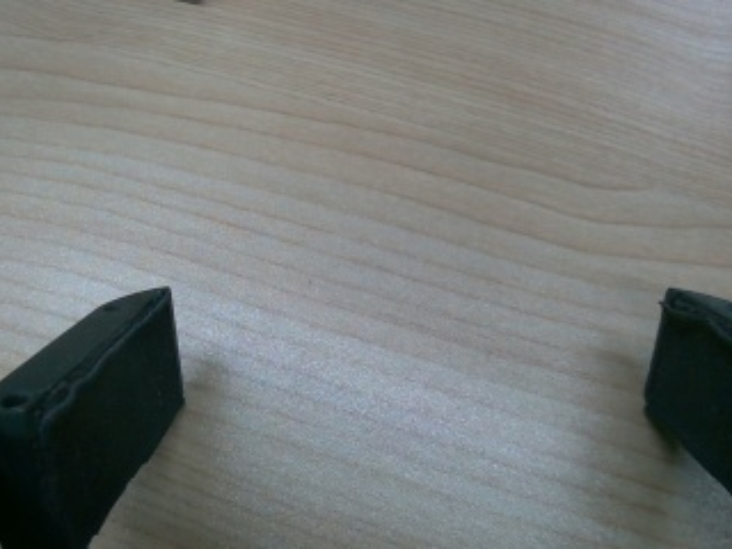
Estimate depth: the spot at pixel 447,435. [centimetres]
9 cm, roughly.
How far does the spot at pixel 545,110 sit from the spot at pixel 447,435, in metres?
That's roughly 0.09 m.
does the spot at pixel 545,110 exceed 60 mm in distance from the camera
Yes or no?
yes
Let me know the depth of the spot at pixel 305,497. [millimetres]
Around 90 mm.
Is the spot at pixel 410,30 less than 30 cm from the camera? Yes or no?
yes
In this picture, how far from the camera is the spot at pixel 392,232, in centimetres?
Somewhere near 11 cm.
